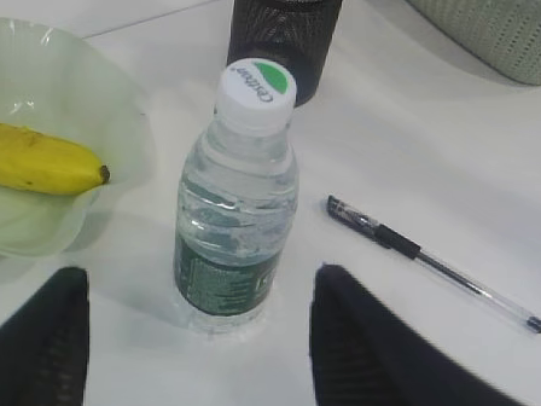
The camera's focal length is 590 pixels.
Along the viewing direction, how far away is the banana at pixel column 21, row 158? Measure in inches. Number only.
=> 15
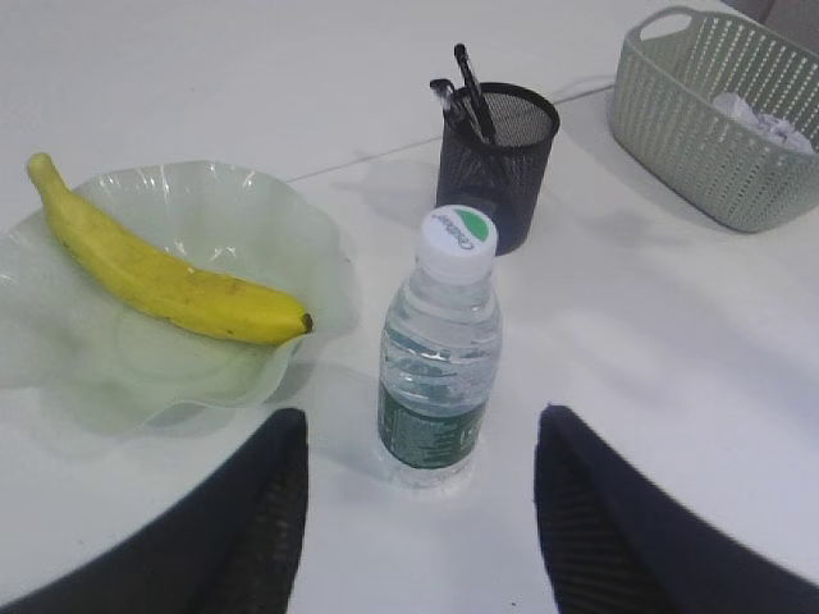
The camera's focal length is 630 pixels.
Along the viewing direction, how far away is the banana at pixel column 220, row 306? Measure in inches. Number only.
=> 15
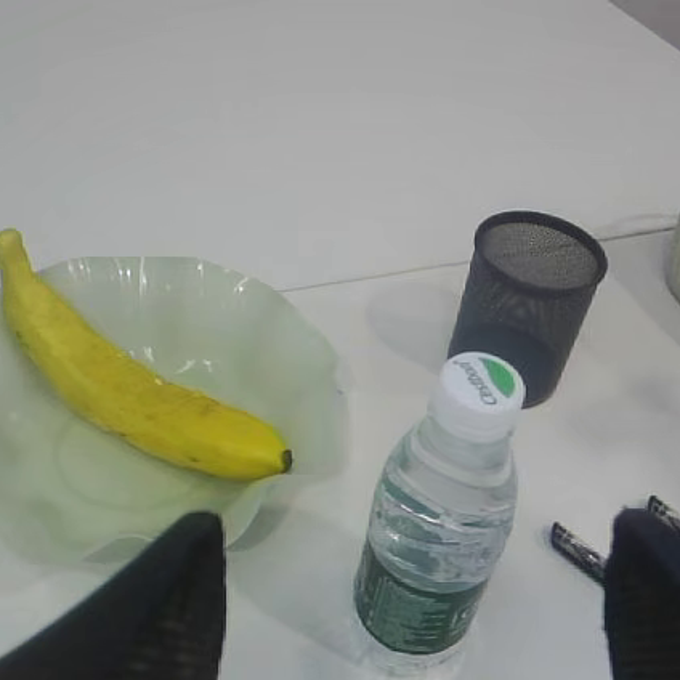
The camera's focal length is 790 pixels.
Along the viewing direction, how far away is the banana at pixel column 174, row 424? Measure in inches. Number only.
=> 17
